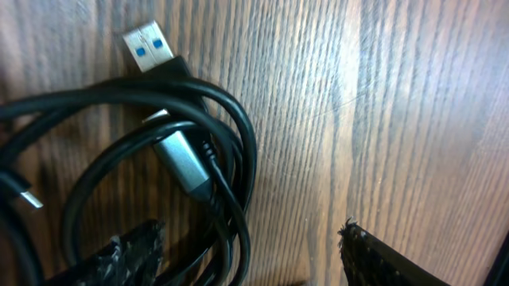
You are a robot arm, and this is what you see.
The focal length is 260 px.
Estimate depth: the silver plug seen at (184,165). A rough figure will do.
Answer:
about 3 inches
i need the depth for the blue-tongued USB plug seen at (149,48)
A rough figure will do.
Answer:
about 3 inches
